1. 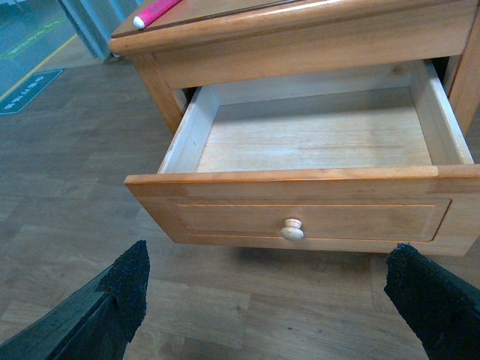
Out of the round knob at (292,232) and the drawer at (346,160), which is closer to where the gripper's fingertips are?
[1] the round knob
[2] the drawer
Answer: 1
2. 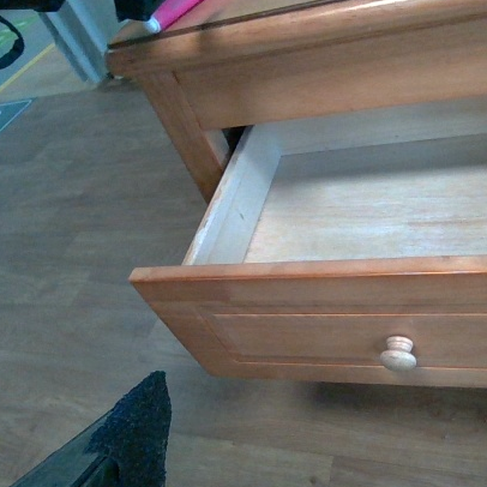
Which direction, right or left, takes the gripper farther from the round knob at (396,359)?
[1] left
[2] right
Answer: 1
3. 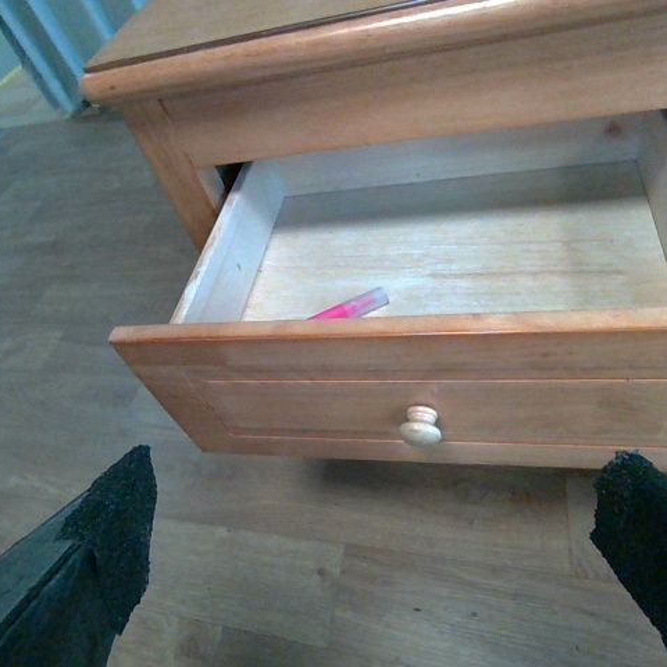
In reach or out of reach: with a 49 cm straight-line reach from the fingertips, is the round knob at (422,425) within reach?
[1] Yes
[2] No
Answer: 1
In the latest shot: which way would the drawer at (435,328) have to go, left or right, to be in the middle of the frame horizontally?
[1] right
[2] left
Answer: 2
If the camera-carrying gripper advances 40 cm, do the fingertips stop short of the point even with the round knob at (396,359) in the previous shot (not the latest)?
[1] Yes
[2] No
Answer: 2
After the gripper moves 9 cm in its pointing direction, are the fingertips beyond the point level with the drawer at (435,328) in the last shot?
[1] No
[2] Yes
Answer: 1
